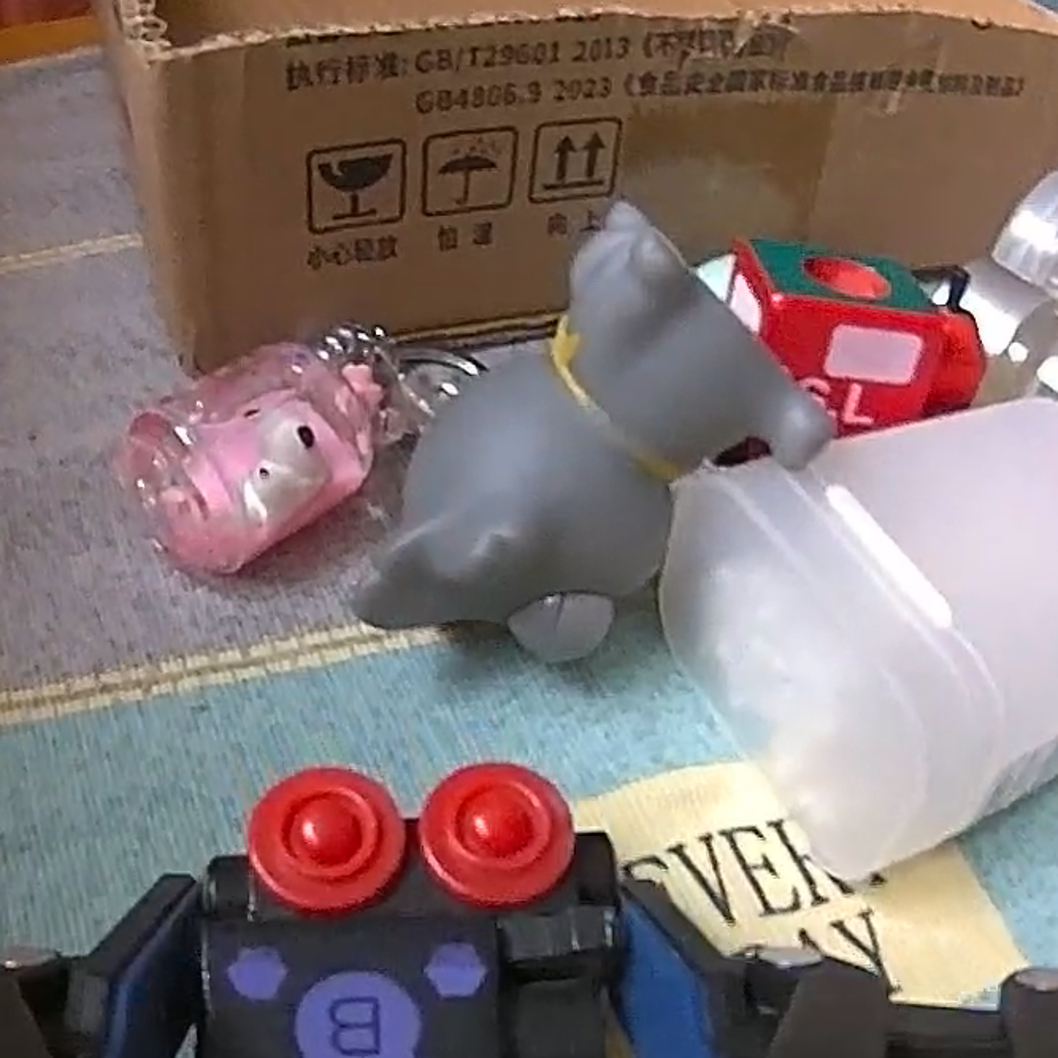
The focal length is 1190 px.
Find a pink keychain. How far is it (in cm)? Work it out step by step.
Location: (279, 433)
Endpoints: (251, 352), (345, 499)
Span in the image = sqrt((345 - 251)**2 + (499 - 352)**2) = 174 px
Actual span ~ 3.3 cm
Distance = focal length * actual span / span in the image = 1190 * 3.3 / 174 = 22.6 cm
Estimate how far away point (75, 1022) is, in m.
0.102
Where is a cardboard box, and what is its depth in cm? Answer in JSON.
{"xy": [394, 62], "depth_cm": 20.8}
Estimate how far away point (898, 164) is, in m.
0.262
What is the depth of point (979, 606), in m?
0.158
